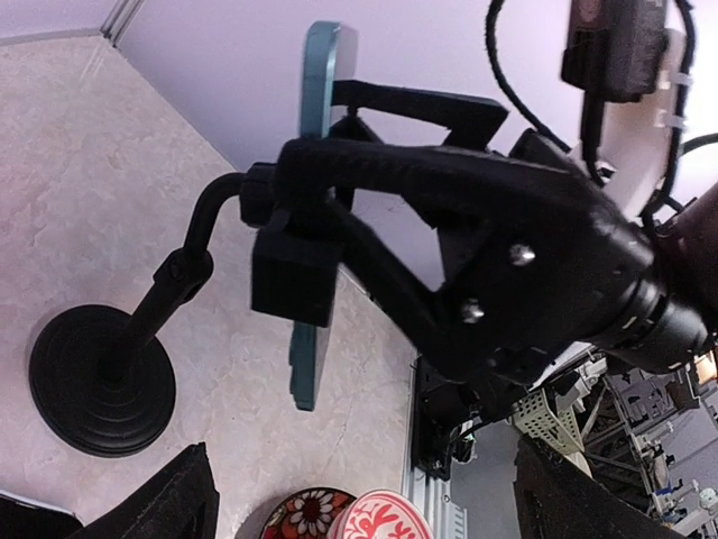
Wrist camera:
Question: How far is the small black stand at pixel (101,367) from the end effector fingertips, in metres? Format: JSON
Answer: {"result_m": 0.222}

